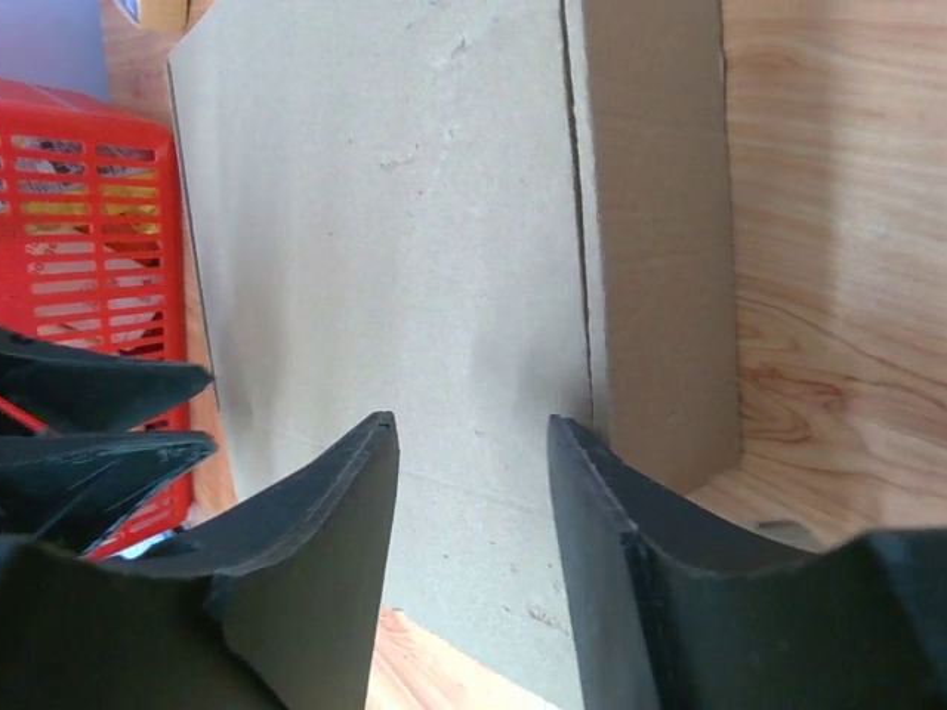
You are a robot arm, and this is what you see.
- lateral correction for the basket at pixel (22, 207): left 31.7 centimetres
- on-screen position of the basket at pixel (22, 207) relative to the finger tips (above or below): above
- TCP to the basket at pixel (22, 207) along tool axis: 27.7 centimetres
